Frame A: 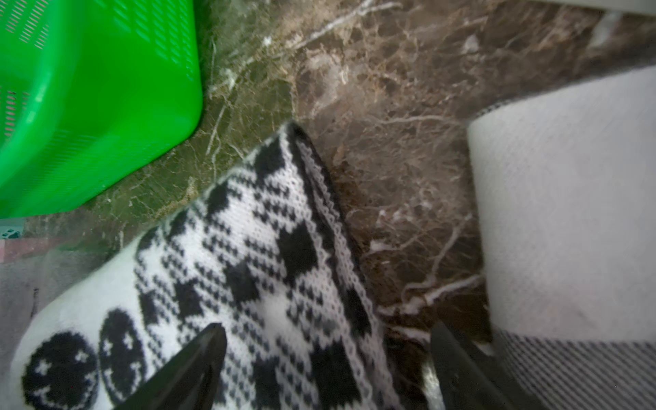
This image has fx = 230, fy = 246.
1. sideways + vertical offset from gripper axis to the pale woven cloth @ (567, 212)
Right by 7.9 cm, up by 5.2 cm
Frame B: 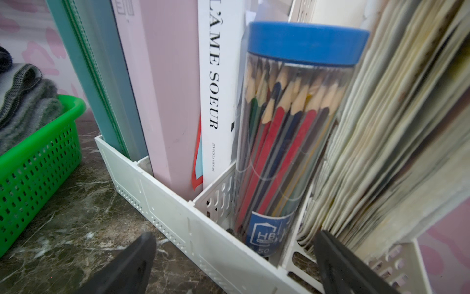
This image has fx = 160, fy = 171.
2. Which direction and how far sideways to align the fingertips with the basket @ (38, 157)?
Left by 23.8 cm
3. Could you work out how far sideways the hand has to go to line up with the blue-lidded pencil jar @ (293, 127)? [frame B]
Right by 3.6 cm
